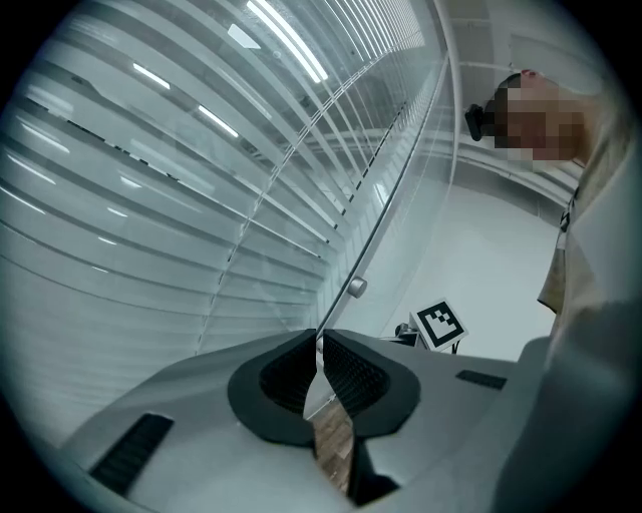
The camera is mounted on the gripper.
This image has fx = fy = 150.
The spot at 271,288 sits 6.5 in from the camera.
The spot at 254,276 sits 5.6 in from the camera.
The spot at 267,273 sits 6.0 in from the camera.
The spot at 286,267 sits 6.7 in from the camera.
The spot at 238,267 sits 4.9 in from the camera.
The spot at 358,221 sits 9.4 in from the camera.
